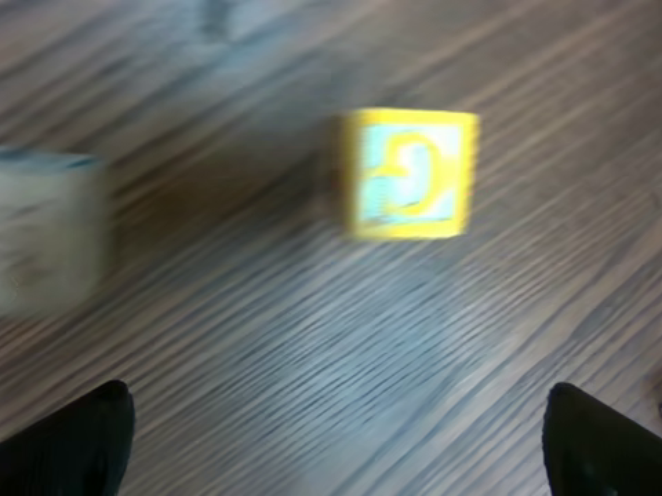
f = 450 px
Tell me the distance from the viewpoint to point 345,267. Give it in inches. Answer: 5.3 in.
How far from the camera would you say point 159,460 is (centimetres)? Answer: 13.9 cm or so.
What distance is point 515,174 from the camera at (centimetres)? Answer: It's about 14.0 cm away.
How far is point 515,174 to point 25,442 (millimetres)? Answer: ~138 mm
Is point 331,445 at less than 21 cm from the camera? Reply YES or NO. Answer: YES.
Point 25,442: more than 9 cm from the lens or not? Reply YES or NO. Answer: NO.
